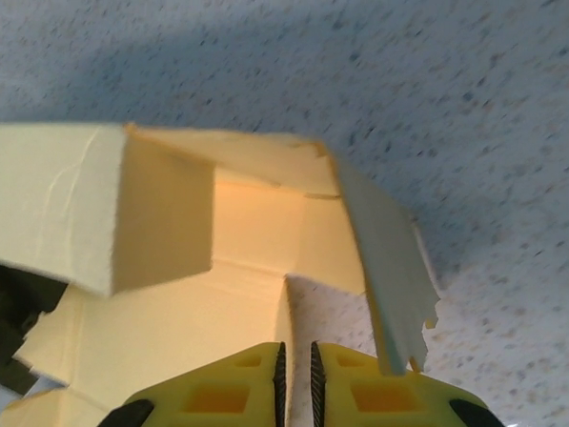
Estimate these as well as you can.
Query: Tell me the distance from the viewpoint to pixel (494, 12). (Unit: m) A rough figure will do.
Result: 0.14
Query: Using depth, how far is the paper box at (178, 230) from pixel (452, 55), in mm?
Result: 124
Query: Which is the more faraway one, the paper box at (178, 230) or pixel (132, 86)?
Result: pixel (132, 86)
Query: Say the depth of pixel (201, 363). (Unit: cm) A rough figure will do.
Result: 19
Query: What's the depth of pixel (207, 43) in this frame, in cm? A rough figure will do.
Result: 20
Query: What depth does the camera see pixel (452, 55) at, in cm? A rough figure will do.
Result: 15
